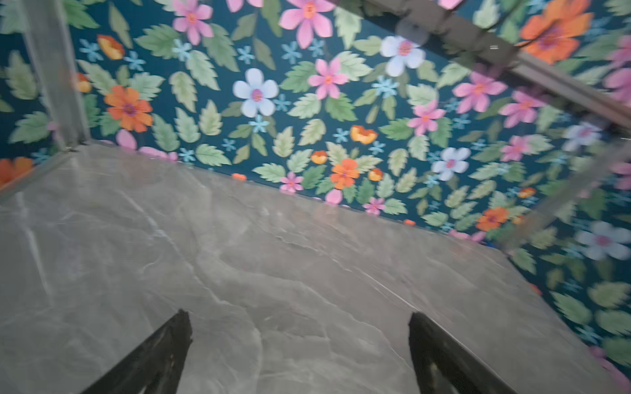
What's the camera's distance to the point at <550, 257>? Tell me briefly.
Approximately 67.3 centimetres.
What's the camera's distance to the point at <311, 93>? Tell me briefly.
Approximately 46.8 centimetres.
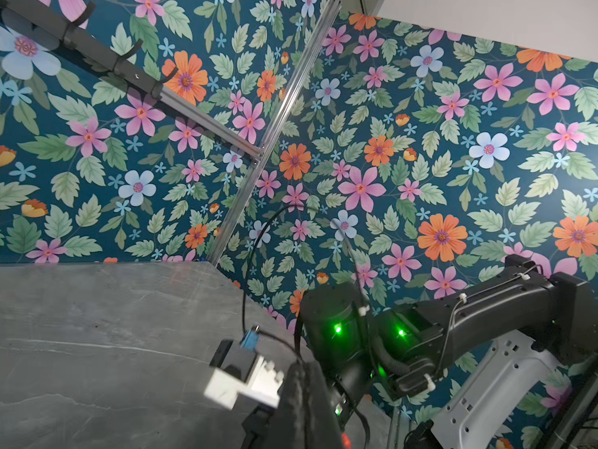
What's the camera's distance to the point at <245, 292>? Tell me briefly.
Approximately 91.2 centimetres.
What's the camera's distance to the point at <267, 67>? Tell me briefly.
Approximately 81.4 centimetres.
